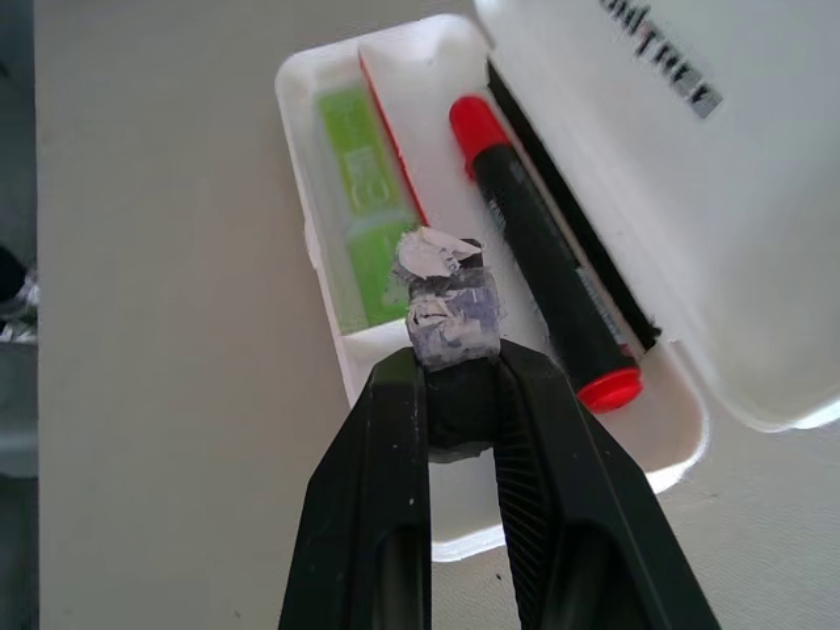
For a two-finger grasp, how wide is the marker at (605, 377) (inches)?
That'd be about 0.6in.
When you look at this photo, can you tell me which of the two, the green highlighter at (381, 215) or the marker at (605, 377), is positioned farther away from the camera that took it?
That's the green highlighter.
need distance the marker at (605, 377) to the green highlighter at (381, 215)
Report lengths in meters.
I'd say 0.087m.
